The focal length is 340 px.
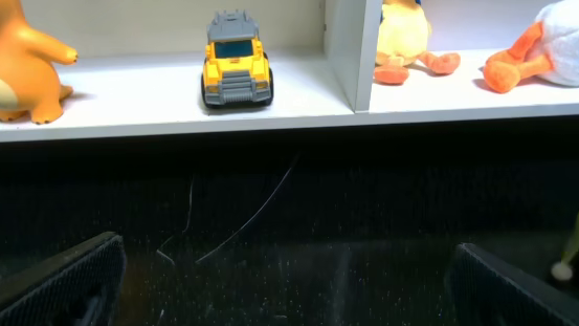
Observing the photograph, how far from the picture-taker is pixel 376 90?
32.8 centimetres

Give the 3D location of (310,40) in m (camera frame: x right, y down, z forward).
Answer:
(0.027, -0.160, 0.442)

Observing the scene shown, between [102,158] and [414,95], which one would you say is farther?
[102,158]

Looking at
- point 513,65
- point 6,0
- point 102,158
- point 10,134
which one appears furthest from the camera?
point 102,158

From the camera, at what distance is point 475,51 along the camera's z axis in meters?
0.410

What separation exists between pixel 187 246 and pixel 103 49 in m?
0.305

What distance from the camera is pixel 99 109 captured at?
30.4 cm

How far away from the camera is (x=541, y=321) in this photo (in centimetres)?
6.8

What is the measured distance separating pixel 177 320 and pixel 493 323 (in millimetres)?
216

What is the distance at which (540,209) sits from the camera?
0.331m

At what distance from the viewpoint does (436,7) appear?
0.391 metres

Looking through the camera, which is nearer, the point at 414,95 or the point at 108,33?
the point at 414,95

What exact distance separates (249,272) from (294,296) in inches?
1.63

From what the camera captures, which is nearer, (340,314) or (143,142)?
(340,314)

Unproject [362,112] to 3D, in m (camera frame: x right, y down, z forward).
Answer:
(0.062, -0.043, 0.293)

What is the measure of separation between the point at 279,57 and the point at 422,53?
163 millimetres

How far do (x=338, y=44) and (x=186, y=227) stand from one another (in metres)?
0.231

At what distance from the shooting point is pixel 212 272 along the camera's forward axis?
27.3cm

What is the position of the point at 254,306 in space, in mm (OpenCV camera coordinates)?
(-26, 105, 249)

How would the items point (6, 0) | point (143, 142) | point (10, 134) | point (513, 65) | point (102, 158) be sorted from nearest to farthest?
point (6, 0), point (10, 134), point (513, 65), point (102, 158), point (143, 142)

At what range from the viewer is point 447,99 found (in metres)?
0.311

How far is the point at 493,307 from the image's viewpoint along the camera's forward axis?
8.1cm

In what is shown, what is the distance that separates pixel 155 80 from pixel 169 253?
0.187 metres
